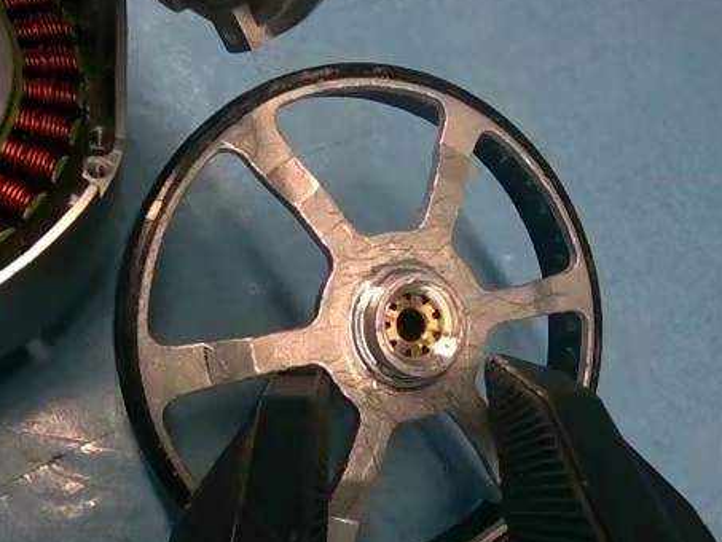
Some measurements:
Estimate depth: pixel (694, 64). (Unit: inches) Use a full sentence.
The estimated depth of pixel (694, 64) from the camera is 9.4 in.

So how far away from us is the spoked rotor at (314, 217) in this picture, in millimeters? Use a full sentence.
The camera is separated from the spoked rotor at (314, 217) by 102 mm.

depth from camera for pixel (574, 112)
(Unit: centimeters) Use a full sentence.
Looking through the camera, pixel (574, 112) is about 19.9 cm away.

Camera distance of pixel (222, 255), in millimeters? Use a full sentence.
Pixel (222, 255) sits 128 mm from the camera.

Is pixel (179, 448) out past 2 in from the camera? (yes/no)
yes

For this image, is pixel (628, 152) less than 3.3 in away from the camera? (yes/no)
no

